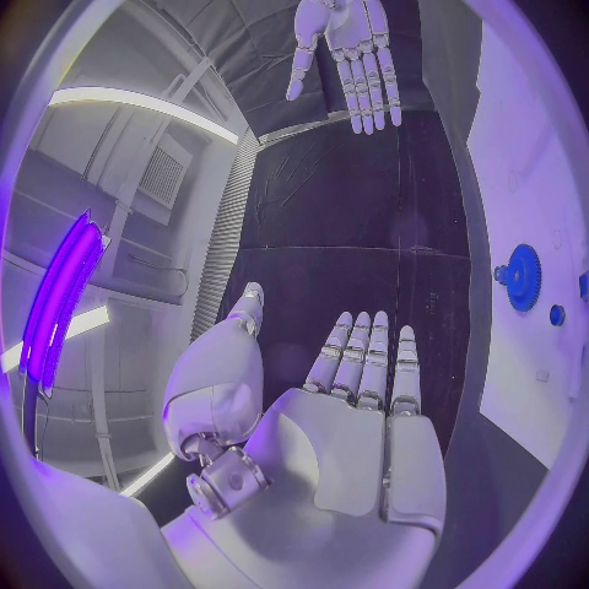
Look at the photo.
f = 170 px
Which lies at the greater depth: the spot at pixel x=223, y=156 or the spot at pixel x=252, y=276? The spot at pixel x=223, y=156.
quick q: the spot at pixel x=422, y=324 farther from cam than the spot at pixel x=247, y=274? Nope.
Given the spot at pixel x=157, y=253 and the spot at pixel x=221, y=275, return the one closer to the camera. The spot at pixel x=221, y=275.
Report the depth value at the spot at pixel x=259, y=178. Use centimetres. About 116.7 cm.
